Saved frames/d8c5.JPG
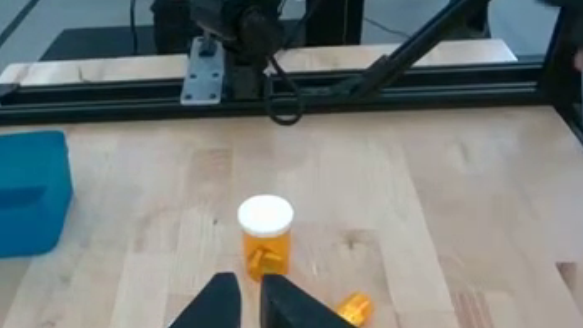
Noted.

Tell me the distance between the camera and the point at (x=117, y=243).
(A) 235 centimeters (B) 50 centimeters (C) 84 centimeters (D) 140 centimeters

(B)

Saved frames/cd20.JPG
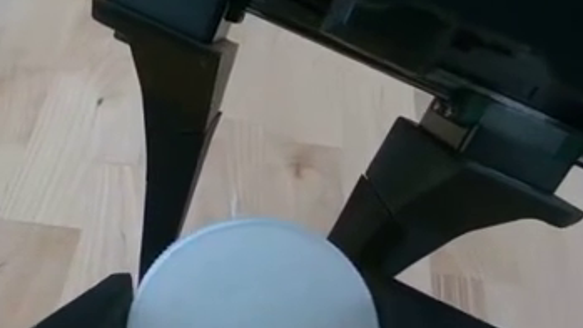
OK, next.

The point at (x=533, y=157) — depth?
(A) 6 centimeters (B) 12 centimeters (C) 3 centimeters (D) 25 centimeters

(B)

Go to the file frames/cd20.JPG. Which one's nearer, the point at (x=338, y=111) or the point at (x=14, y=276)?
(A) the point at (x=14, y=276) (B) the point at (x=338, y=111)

(A)

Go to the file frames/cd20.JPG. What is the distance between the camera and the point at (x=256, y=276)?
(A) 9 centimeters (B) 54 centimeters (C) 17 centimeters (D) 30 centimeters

(A)

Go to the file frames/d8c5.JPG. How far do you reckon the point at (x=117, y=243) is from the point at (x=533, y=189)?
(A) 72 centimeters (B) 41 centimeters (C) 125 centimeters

(B)

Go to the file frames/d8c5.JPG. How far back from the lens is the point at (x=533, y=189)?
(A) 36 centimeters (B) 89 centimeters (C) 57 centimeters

(C)

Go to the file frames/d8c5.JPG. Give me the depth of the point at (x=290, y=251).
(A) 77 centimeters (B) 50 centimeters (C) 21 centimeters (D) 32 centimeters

(B)

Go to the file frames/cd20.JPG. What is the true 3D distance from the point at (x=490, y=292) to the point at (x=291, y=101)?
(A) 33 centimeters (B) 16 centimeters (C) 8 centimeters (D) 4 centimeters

(B)

